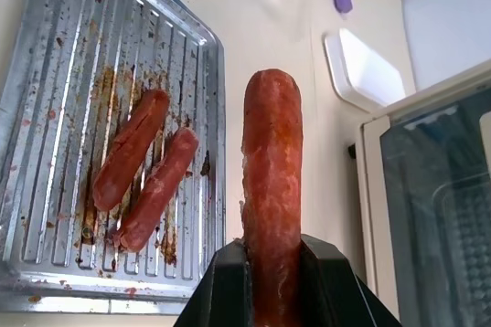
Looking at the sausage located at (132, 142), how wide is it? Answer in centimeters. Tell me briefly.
I'd estimate 1.9 cm.

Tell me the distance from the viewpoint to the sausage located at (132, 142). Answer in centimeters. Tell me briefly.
The camera is 20.1 cm from the sausage located at (132, 142).

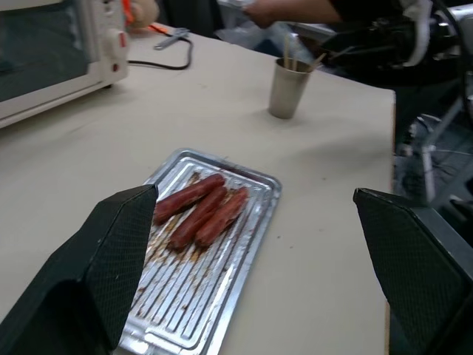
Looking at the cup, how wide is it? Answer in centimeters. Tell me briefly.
I'd estimate 4.9 cm.

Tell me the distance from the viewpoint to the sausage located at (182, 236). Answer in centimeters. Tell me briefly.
The camera is 25.6 cm from the sausage located at (182, 236).

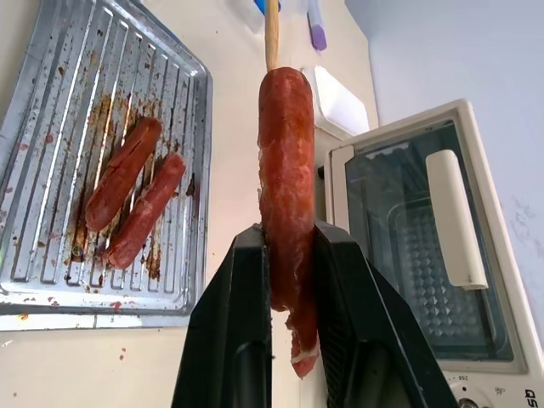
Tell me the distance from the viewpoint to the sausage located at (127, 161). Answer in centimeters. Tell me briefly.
The camera is 20.7 cm from the sausage located at (127, 161).

